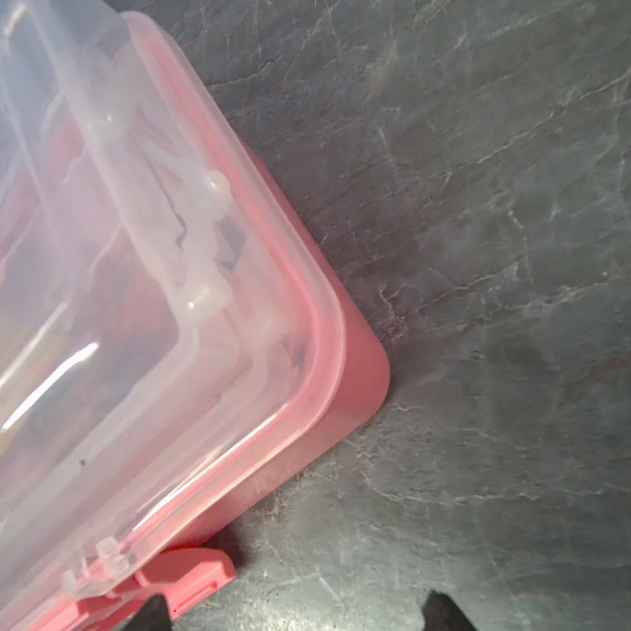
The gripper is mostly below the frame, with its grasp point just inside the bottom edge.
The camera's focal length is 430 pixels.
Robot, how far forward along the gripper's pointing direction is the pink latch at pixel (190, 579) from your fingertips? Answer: That'd be 56 mm.
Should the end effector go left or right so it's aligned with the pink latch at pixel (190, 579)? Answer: Easy: left.
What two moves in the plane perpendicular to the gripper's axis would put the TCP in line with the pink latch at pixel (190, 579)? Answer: You'd move 41 mm left and 54 mm down.
